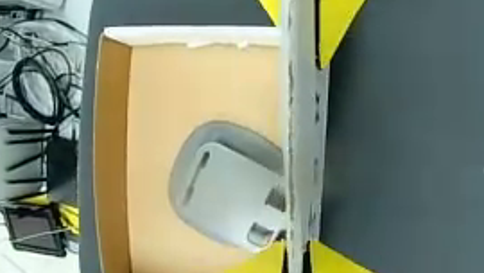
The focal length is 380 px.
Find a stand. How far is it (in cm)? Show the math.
Position in the image: (228, 189)
Edge pixels: (226, 123), (226, 243)
Span in pixels = 243 − 123 = 120 px
Real span ≈ 8.3 cm
Distance = focal length × real span ÷ span in pixels = 380 × 8.3 ÷ 120 = 26.3 cm
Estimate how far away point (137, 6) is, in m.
0.262
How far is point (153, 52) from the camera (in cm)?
26.2
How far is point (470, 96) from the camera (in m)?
0.250
